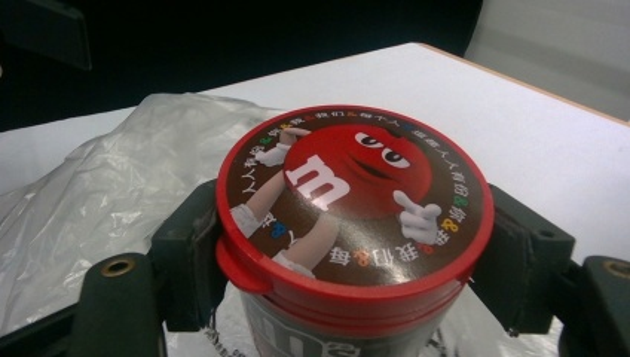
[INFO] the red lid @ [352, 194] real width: 5 centimeters
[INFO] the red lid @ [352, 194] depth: 6 centimeters
